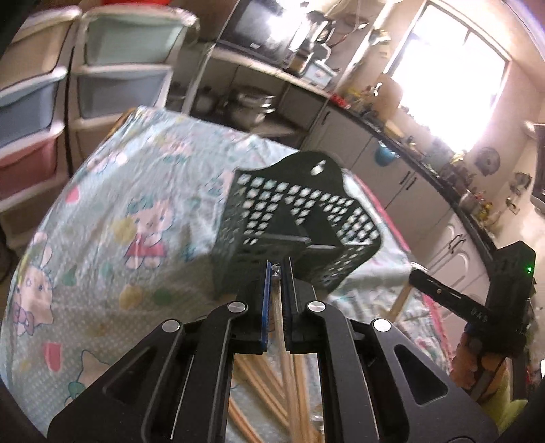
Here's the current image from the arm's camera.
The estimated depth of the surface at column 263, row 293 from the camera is 8.8 cm.
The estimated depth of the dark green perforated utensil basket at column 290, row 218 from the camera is 20.8 cm.
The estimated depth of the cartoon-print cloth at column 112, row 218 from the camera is 21.3 cm.
